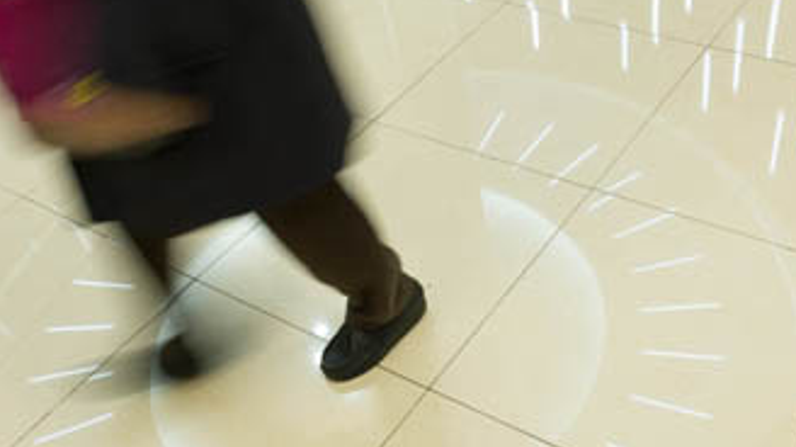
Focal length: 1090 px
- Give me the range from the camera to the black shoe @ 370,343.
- Roughly 7.2 feet
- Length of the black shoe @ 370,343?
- Roughly 0.8 feet
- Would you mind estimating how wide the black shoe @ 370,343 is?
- Roughly 0.3 feet
